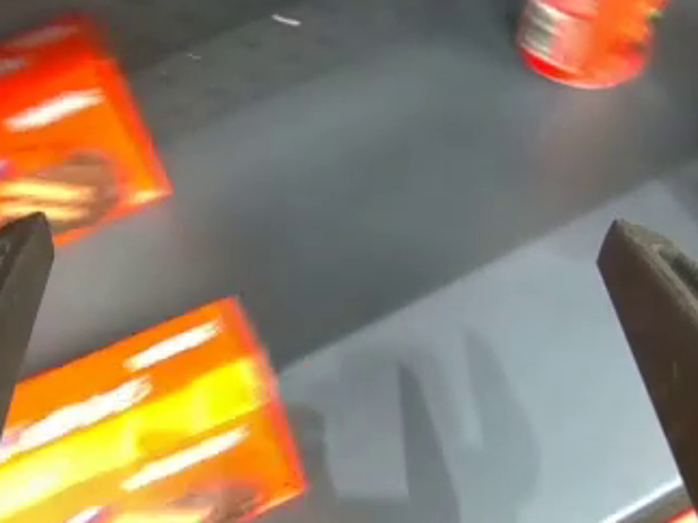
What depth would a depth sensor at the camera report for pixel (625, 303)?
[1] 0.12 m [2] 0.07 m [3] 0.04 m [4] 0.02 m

1

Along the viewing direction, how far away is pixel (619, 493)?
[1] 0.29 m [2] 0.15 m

1

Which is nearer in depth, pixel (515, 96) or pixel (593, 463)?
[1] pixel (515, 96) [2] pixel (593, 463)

2

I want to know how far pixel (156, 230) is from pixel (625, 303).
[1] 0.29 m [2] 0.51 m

1

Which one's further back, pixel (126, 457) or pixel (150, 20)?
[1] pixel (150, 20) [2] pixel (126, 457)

1

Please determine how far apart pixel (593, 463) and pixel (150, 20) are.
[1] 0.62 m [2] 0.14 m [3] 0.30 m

3

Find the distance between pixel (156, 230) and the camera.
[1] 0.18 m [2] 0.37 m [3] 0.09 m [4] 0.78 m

2

